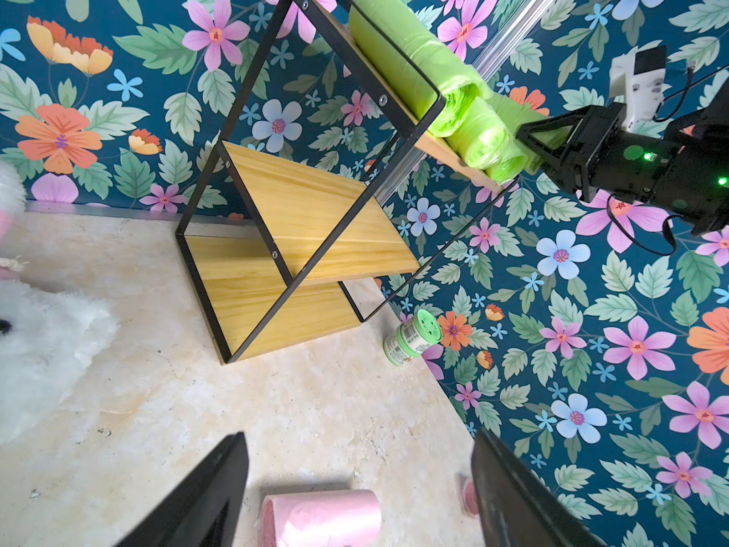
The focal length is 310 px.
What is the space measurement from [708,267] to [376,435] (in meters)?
0.592

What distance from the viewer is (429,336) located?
576mm

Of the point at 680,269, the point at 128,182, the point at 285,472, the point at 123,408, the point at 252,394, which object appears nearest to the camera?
the point at 123,408

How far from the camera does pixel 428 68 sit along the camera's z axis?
0.756ft

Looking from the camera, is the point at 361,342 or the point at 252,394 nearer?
the point at 252,394

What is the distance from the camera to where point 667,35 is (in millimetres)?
497

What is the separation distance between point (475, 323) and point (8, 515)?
72.0 centimetres

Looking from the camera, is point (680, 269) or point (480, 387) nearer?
point (680, 269)

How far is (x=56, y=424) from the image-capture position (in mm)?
268

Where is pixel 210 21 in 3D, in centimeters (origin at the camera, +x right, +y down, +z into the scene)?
(-17.9, -27.5, 35.8)

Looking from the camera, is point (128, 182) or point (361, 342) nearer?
point (128, 182)

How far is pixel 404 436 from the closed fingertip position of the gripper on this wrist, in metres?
0.486

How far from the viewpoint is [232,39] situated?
0.385m

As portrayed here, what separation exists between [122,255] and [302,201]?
0.240m

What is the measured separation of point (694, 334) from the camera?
503 mm

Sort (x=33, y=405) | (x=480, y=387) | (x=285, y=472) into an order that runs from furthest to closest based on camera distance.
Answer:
(x=480, y=387)
(x=285, y=472)
(x=33, y=405)

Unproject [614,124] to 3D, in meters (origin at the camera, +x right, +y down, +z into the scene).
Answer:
(0.241, -0.134, 0.294)

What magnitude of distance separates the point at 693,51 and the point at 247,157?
2.286 ft

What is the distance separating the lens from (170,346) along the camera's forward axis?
1.210 ft

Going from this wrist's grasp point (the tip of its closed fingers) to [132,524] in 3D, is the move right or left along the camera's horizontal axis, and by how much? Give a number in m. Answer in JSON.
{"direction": "left", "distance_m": 0.200}

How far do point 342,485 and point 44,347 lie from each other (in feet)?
1.136

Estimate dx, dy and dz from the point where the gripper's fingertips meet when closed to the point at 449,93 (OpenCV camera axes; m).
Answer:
(0.064, -0.178, 0.135)

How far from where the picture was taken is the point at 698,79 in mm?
478

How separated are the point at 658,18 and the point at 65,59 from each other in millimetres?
829

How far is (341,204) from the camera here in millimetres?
479

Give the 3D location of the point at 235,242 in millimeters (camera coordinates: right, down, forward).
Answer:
(-221, -49, 526)

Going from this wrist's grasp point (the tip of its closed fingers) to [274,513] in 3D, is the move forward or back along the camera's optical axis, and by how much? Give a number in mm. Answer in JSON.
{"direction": "forward", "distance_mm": 204}
